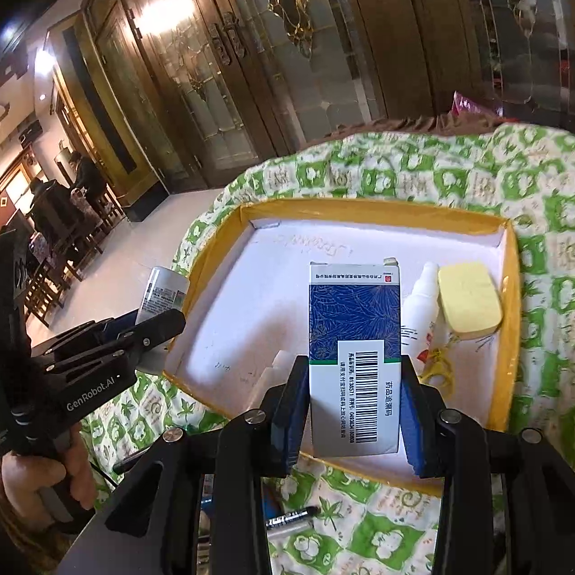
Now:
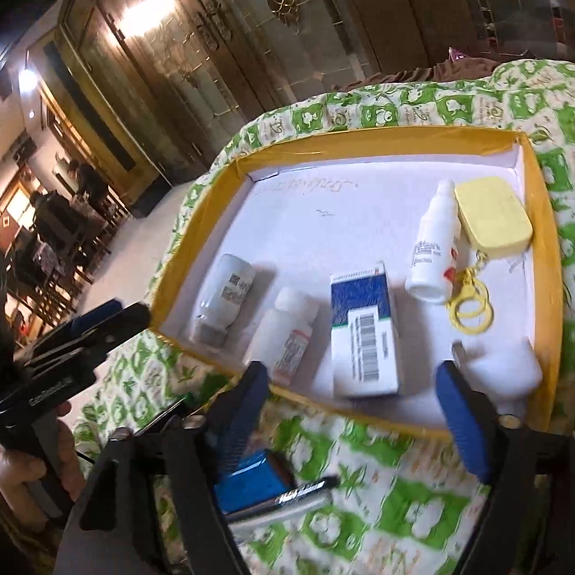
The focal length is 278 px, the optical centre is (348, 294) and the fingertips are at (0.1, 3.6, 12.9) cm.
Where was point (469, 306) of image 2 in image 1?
[437, 380]
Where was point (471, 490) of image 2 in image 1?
[426, 525]
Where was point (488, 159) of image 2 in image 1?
[474, 238]
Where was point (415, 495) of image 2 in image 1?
[381, 525]
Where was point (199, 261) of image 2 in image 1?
[200, 302]
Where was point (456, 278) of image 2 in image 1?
[428, 357]
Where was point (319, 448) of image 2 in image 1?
[303, 484]
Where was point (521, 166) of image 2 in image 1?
[503, 248]
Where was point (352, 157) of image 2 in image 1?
[349, 221]
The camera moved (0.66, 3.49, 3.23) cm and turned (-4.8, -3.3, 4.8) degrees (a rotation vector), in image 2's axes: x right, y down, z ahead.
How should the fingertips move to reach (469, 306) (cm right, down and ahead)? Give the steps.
Same point in image 1: (437, 380)
Lens distortion: too large to triangulate
Depth: about 16.5 cm
Right of the camera: about 7.7 cm
Down from the camera: about 0.8 cm
Offset = (right, down, depth) - fingertips = (7.7, 0.8, 16.5) - (0.1, 3.6, 12.9) = (7.6, -2.8, 3.6) cm
Between the fingers? no
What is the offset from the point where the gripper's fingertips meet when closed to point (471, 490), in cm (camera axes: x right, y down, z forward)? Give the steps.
Same point in image 1: (426, 525)
Lens distortion: large, but it mostly cancels out here
Corrected for the turn = (426, 525) rotated by (4.8, 3.3, -4.8) degrees = (456, 485)
Parallax in x = 456 - 471 = -15 px
Pixels from centre = 456 - 348 = 108 px
Depth = (focal length * move right - pixels from centre * move ahead) / parallax = (278 * 0.66 - 108 * 3.23) / (-15) = (183.48 - 348.84) / (-15) = -165.36 / (-15) = 11.0 cm
Right of the camera: about 6.5 cm
Down from the camera: about 10.4 cm
Offset = (right, down, depth) - fingertips = (6.5, 10.4, 11.0) - (0.1, 3.6, 12.9) = (6.4, 6.8, -1.9) cm
Between the fingers? no
